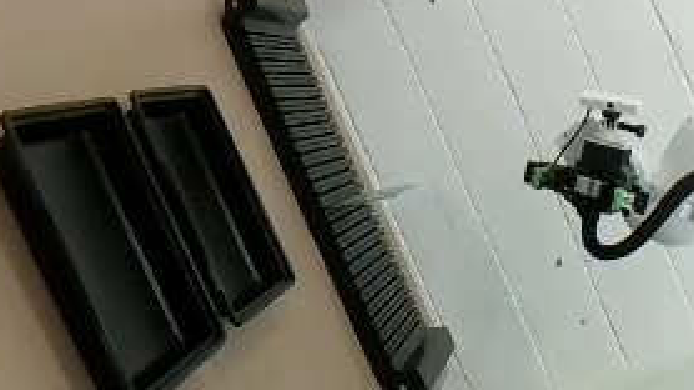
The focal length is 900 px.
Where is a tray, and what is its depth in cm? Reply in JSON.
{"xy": [108, 248], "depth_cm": 57.3}
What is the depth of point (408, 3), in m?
2.076
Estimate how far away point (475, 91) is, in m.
2.074
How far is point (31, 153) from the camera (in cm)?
52.7
